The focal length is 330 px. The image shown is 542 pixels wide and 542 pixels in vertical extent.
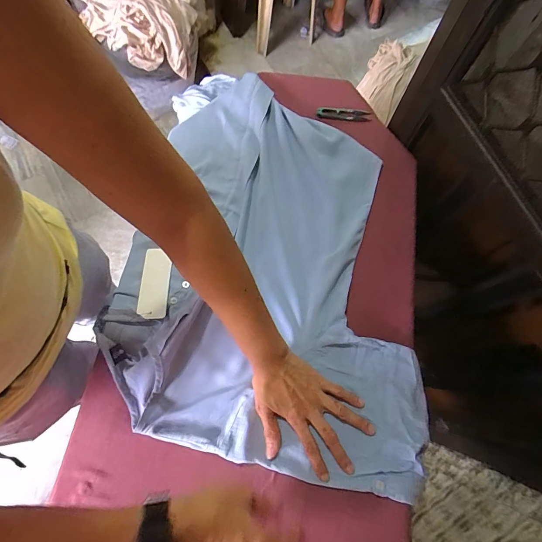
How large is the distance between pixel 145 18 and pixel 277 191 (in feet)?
3.68

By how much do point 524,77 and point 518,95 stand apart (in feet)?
0.10

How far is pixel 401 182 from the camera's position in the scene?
55.8cm

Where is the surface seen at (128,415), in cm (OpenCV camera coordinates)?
(-19.9, 20.0, 46.2)

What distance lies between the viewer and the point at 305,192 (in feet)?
1.87

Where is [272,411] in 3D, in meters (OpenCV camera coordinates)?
(0.003, 0.189, 0.447)

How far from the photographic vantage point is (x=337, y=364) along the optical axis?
48.2cm

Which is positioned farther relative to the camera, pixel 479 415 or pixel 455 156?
pixel 479 415

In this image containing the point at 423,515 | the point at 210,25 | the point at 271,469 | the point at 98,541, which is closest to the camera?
the point at 98,541

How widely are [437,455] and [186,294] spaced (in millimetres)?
847

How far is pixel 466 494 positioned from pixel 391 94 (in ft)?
3.37

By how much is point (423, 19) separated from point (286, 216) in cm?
187.5

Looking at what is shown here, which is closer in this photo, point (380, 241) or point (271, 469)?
point (271, 469)

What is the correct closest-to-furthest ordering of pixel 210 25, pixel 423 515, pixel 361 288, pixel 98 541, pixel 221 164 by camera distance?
pixel 98 541, pixel 361 288, pixel 221 164, pixel 423 515, pixel 210 25

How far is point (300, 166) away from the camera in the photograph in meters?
0.59

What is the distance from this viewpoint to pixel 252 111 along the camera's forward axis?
24.70 inches

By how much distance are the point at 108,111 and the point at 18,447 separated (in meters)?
0.96

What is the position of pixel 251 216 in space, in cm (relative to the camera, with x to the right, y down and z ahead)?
(-3.3, -9.2, 56.4)

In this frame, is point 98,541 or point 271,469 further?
point 271,469

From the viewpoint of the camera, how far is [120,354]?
48.2 centimetres

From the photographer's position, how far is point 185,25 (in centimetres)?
129.6

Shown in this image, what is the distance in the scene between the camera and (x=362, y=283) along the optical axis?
52.9 centimetres

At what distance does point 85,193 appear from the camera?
146.3 cm
